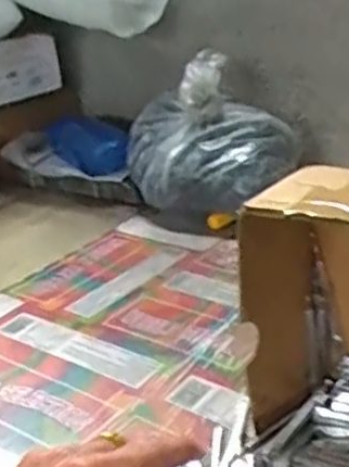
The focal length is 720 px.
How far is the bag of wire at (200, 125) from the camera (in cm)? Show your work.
Endpoints: (146, 204), (251, 105)
Physical span ~ 14.2 cm
Span in pixels = sqrt((251 - 146)**2 + (204 - 105)**2) = 144 px
Depth = focal length * physical span / span in pixels = 720 * 14.2 / 144 = 71.0 cm
